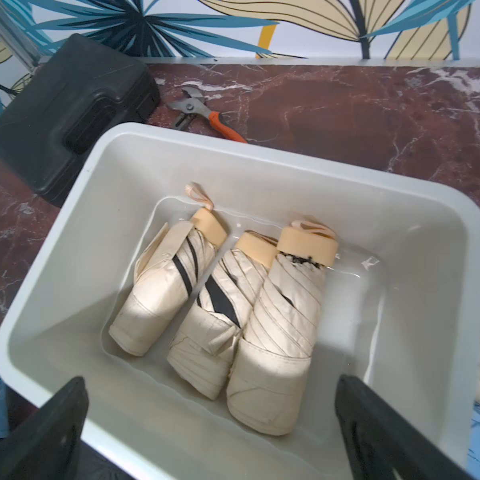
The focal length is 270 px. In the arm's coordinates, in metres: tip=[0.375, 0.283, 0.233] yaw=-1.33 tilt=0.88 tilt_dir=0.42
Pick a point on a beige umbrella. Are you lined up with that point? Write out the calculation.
Beige umbrella: pixel (202, 351)
Spot straight below the gripper: (252, 371)
Error right in the picture: about -0.050 m
Error up in the picture: about 0.016 m
Picture right, in the arm's axes = (cos(yaw), sin(yaw)) = (cos(-1.33), sin(-1.33)) = (0.238, -0.971)
Picture up, in the arm's axes = (-sin(yaw), cos(yaw)) = (0.971, 0.238)
Move = error right * picture right + error up * picture up = -0.050 * (0.238, -0.971) + 0.016 * (0.971, 0.238) = (0.004, 0.052) m
New position = tip + move = (0.375, 0.283) + (0.004, 0.052) = (0.379, 0.335) m
Length of the move = sqrt(0.004^2 + 0.052^2) = 0.052 m
Lined up (within 0.02 m)? 0.052 >= 0.02, so no
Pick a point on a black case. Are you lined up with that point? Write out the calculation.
Black case: pixel (93, 89)
Spot straight below the gripper: (252, 371)
Error right in the picture: about -0.213 m
Error up in the picture: about 0.346 m
Picture right, in the arm's axes = (cos(yaw), sin(yaw)) = (cos(-1.33), sin(-1.33)) = (0.238, -0.971)
Picture up, in the arm's axes = (-sin(yaw), cos(yaw)) = (0.971, 0.238)
Move = error right * picture right + error up * picture up = -0.213 * (0.238, -0.971) + 0.346 * (0.971, 0.238) = (0.285, 0.289) m
New position = tip + move = (0.375, 0.283) + (0.285, 0.289) = (0.660, 0.572) m
Length of the move = sqrt(0.285^2 + 0.289^2) = 0.406 m
Lined up (within 0.02 m)? 0.406 >= 0.02, so no
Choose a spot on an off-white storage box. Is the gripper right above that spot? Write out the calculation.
Off-white storage box: pixel (407, 281)
Spot straight below the gripper: (252, 371)
Error right in the picture: about 0.123 m
Error up in the picture: about 0.061 m
Picture right, in the arm's axes = (cos(yaw), sin(yaw)) = (cos(-1.33), sin(-1.33)) = (0.238, -0.971)
Picture up, in the arm's axes = (-sin(yaw), cos(yaw)) = (0.971, 0.238)
Move = error right * picture right + error up * picture up = 0.123 * (0.238, -0.971) + 0.061 * (0.971, 0.238) = (0.089, -0.105) m
New position = tip + move = (0.375, 0.283) + (0.089, -0.105) = (0.464, 0.178) m
Length of the move = sqrt(0.089^2 + (-0.105)^2) = 0.138 m
Lined up (within 0.02 m)? 0.138 >= 0.02, so no
